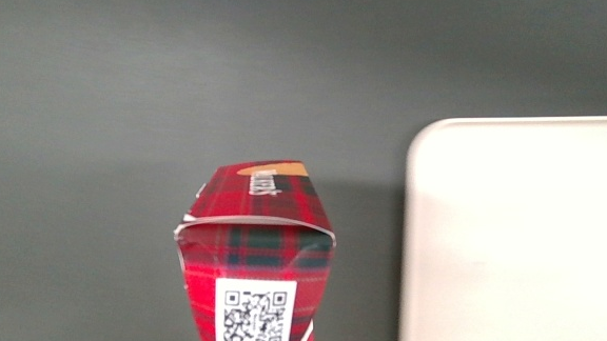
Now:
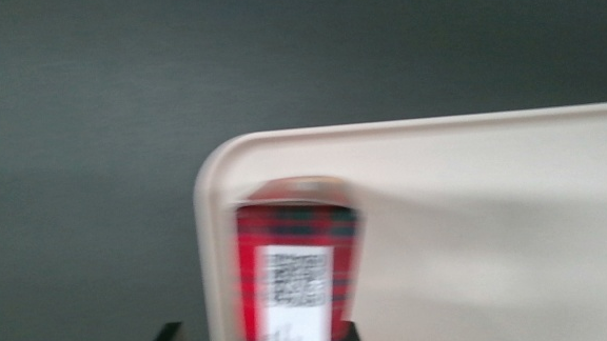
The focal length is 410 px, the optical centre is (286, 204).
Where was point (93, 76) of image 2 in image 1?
[329, 70]
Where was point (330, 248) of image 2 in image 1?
moved
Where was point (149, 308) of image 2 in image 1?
[347, 230]
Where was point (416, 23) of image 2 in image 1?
[542, 55]
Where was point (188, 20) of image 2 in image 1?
[399, 39]
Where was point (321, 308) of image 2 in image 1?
moved
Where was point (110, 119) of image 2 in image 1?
[337, 101]
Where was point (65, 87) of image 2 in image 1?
[308, 77]
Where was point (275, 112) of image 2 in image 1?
[448, 104]
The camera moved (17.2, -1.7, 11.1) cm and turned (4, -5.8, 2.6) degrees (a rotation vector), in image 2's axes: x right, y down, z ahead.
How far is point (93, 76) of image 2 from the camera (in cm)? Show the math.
Same point in image 1: (329, 70)
Lens distortion: small
With the camera's turn undone = (329, 70) rotated by (-4, 5.8, -2.6) degrees = (365, 97)
Disparity in x = 365 - 93 = 272 px
Pixels from centre = 365 - 286 = 79 px
Depth = (focal length × move right - pixels from centre × move ahead) / disparity = (410 × 17.2 - 79 × 11.1) / 272 = (7052 - 876.9) / 272 = 6175.1 / 272 = 22.7 cm
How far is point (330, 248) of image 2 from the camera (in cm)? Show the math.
Same point in image 1: it moved, so can't triangulate
Depth by eye ≈ 12.6 cm
